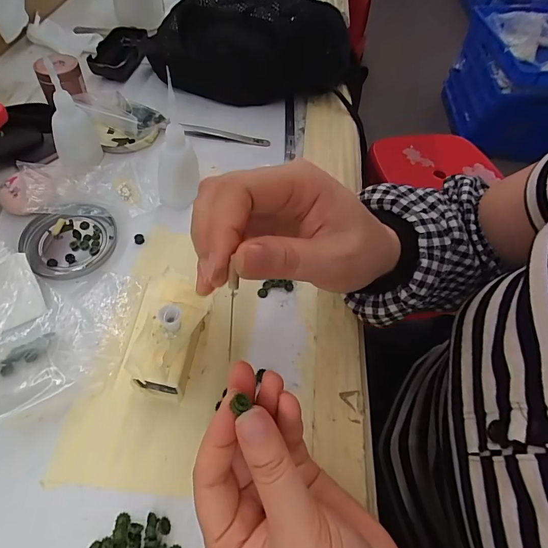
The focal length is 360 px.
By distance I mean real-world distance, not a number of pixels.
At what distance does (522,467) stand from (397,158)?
0.823m

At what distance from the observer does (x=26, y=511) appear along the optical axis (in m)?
0.204

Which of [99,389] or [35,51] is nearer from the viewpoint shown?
[99,389]

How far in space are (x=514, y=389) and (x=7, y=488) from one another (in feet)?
0.990

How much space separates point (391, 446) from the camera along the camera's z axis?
1.198ft

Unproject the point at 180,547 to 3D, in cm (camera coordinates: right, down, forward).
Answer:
(-5.4, 15.2, 20.9)

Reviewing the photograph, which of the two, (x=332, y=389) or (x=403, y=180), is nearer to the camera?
(x=332, y=389)

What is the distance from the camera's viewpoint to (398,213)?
25.4 centimetres

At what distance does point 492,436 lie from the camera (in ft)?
0.757

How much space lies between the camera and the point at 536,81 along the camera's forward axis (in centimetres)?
145.6

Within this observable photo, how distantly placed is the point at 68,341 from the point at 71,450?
73 mm

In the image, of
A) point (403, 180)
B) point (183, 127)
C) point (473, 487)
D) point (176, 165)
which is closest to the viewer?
point (473, 487)

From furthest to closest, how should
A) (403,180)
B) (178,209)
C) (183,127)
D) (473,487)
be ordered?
(403,180) > (183,127) > (178,209) > (473,487)

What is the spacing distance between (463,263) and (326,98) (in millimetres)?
281

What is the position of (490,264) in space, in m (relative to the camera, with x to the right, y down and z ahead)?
(0.183, -0.011, 0.331)

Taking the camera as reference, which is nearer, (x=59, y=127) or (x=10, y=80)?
(x=59, y=127)

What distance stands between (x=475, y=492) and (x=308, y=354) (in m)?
0.121

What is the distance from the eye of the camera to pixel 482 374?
0.251 meters

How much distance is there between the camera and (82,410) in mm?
232

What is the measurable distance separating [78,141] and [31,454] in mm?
266

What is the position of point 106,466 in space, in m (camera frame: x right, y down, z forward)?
(-0.105, 0.118, 0.221)

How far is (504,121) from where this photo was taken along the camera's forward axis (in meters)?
1.536

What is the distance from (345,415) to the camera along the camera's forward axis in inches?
10.22
